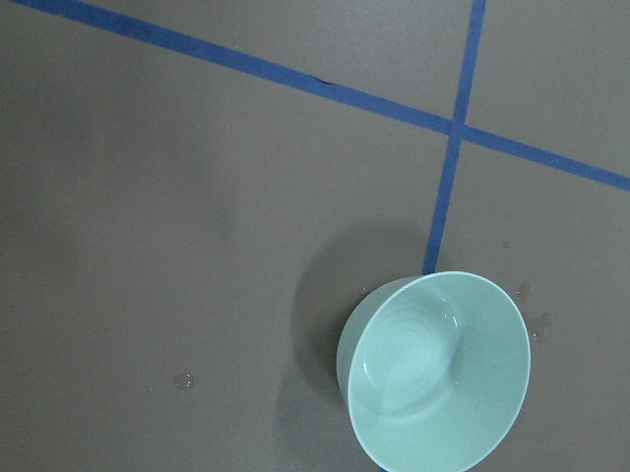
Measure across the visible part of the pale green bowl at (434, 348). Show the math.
Real span ≈ 11.7 cm
Opposite edges: (337, 371), (529, 371)
Span in the image = 529 − 337 = 192 px
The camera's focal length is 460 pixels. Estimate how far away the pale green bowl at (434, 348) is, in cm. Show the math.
Distance from the camera = focal length × real span / span in the image = 460 × 11.7 / 192 = 28.0 cm
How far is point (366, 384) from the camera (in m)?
0.282
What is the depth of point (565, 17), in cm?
31.8
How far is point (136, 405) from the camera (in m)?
0.244
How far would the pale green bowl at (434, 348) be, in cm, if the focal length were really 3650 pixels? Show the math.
Distance from the camera = focal length × real span / span in the image = 3650 × 11.7 / 192 = 222.4 cm
